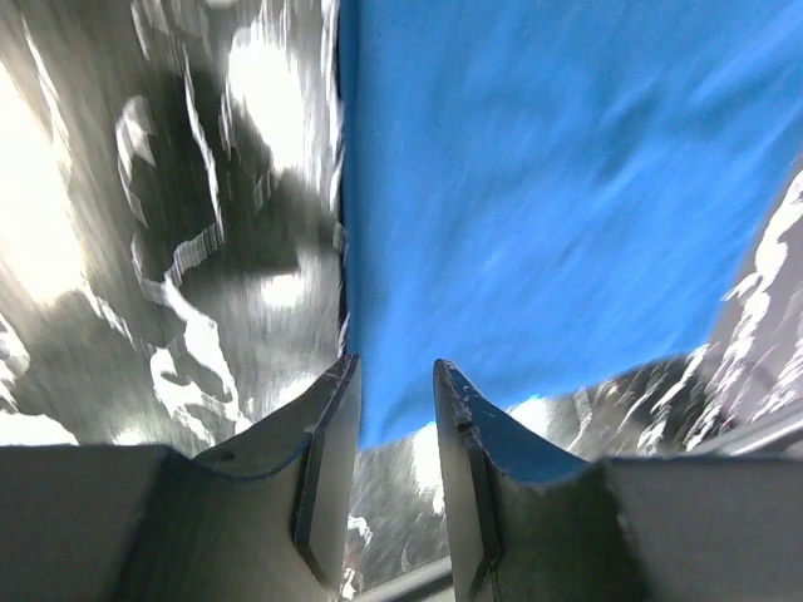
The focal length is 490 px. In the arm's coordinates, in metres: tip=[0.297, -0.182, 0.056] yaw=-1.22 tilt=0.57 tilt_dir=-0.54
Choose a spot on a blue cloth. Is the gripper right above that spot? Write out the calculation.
Blue cloth: at (567, 166)
Where the gripper would land: (352, 312)
Offset right in the picture ≈ 0.086 m
Offset up in the picture ≈ 0.046 m
Picture right, in the arm's axes = (cos(yaw), sin(yaw)) = (cos(-1.22), sin(-1.22)) = (0.344, -0.939)
Picture up, in the arm's axes = (-sin(yaw), cos(yaw)) = (0.939, 0.344)
Move = offset right × picture right + offset up × picture up = 0.086 × (0.344, -0.939) + 0.046 × (0.939, 0.344) = (0.073, -0.065) m
Target = tip + move = (0.297, -0.182) + (0.073, -0.065) = (0.370, -0.247) m
Distance to move = √(0.073² + (-0.065)²) = 0.098 m
Lined up (within 0.02 m)? 0.098 ≥ 0.02, so no
